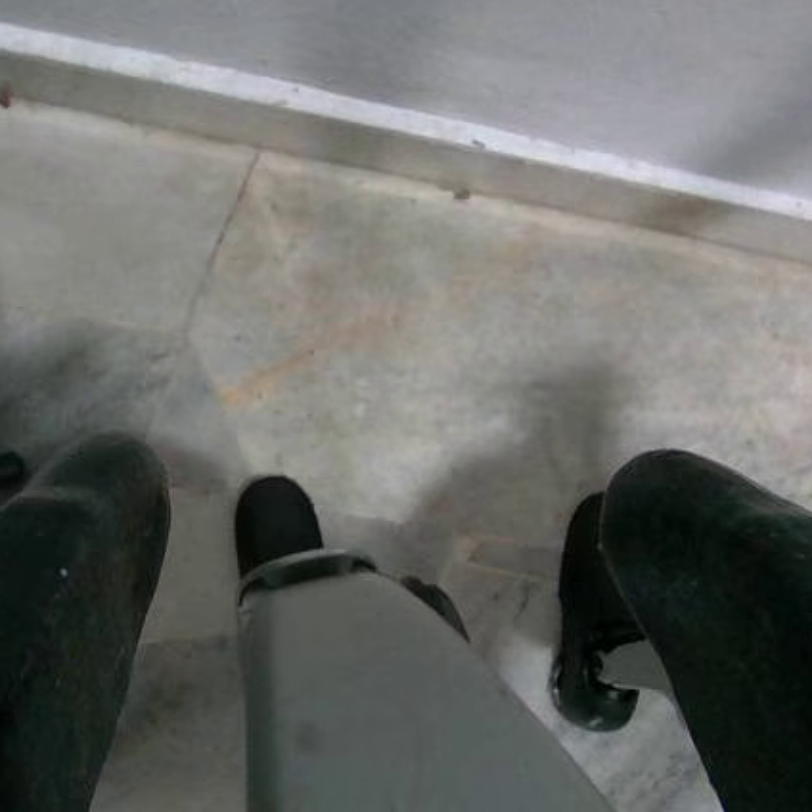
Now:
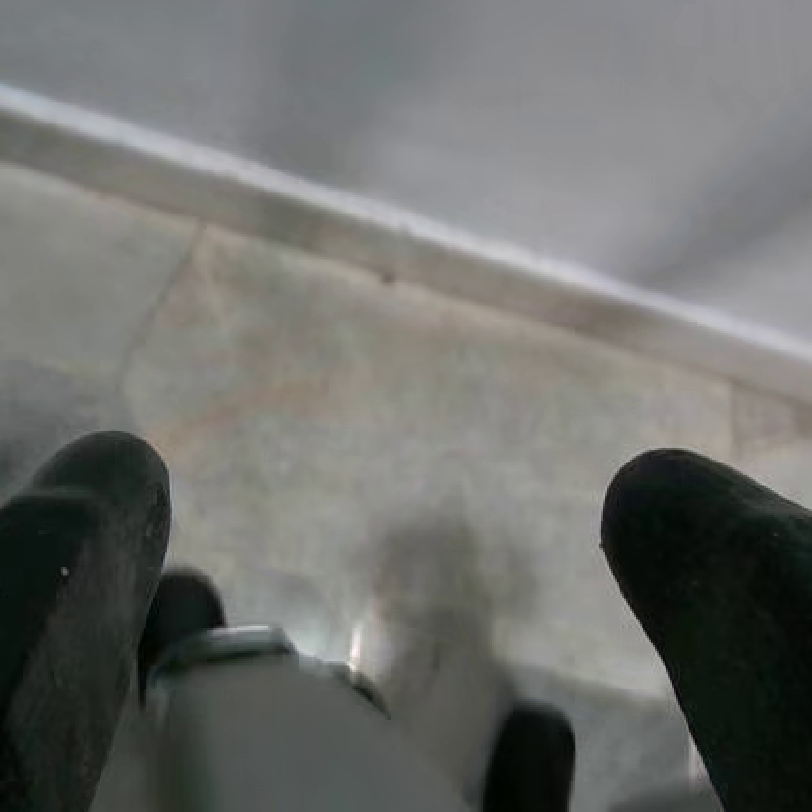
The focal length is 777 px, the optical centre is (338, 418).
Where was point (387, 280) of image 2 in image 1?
[461, 196]
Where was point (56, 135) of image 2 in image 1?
[90, 75]
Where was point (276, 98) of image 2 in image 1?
[321, 20]
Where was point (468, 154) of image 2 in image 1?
[547, 63]
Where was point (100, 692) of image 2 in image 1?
on the gripper
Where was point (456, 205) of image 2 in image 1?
[536, 116]
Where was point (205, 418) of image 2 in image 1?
[276, 365]
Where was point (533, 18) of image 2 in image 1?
out of view
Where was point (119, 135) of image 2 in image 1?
[156, 70]
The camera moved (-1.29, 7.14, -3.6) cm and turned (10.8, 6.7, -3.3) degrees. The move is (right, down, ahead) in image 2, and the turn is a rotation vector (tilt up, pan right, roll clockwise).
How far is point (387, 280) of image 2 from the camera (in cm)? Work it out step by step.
Match in image 1: (461, 196)
Lens distortion: small
Corrected for the turn = (461, 196) rotated by (-10.8, -6.7, 3.3) degrees = (374, 354)
Disparity in y = 354 - 280 = 74 px
Pixels from centre = 354 - 418 = -64 px
Depth = (focal length · move down - pixels from centre · move ahead) / disparity = (777 · 7.14 - (-64) · (-3.6)) / 74 = (5547.78 - 230.4) / 74 = 5317.38 / 74 = 71.9 cm
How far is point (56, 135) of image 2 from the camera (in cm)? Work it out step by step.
Match in image 1: (90, 75)
Lens distortion: small
Corrected for the turn = (90, 75) rotated by (-10.8, -6.7, 3.3) degrees = (21, 212)
Disparity in y = 212 - 135 = 77 px
Pixels from centre = 212 - 418 = -206 px
Depth = (focal length · move down - pixels from centre · move ahead) / disparity = (777 · 7.14 - (-206) · (-3.6)) / 77 = (5547.78 - 741.6) / 77 = 4806.18 / 77 = 62.4 cm
